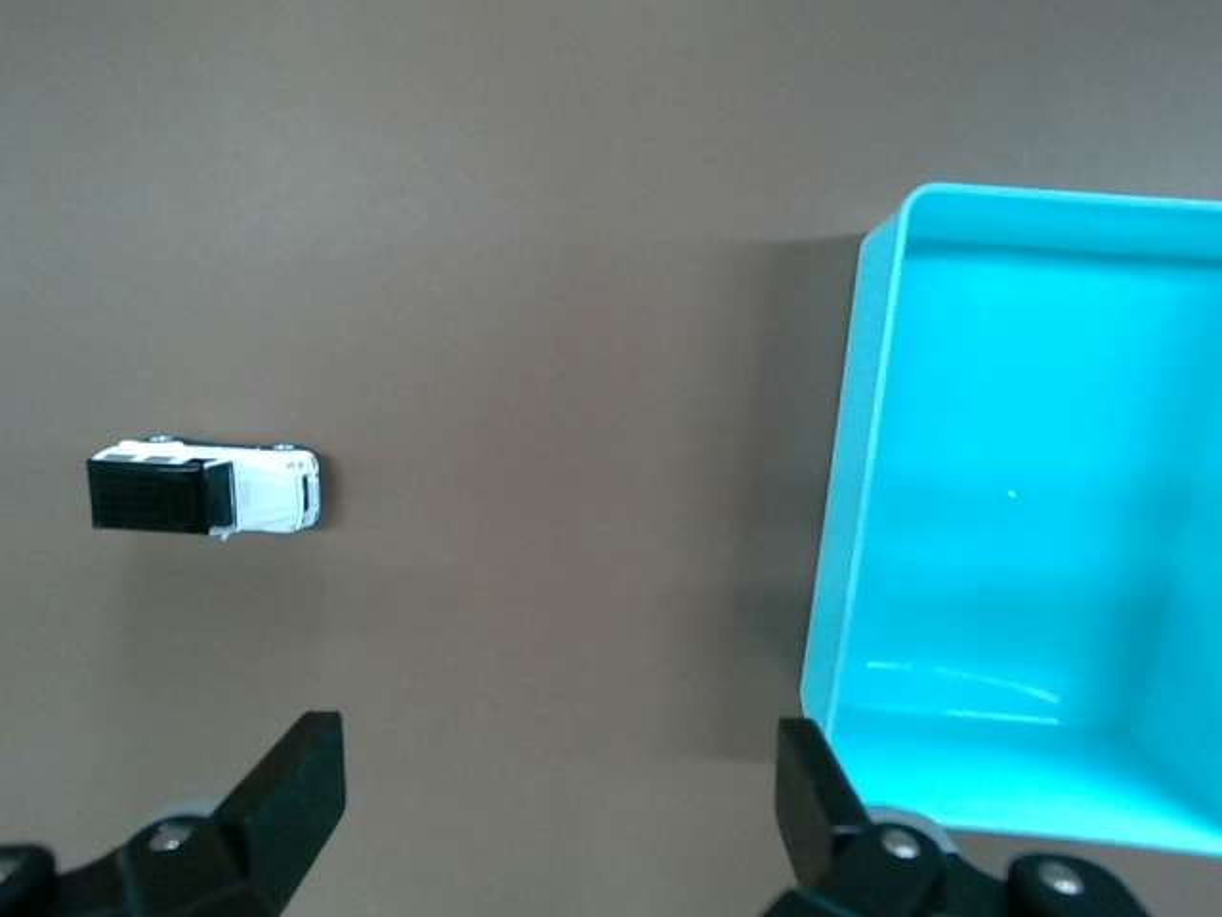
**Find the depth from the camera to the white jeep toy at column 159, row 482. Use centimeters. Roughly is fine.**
42 cm

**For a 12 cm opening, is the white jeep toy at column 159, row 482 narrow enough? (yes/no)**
Yes

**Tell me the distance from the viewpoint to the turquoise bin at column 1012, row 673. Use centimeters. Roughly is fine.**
48 cm

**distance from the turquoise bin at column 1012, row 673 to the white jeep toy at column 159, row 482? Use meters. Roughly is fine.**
0.54 m

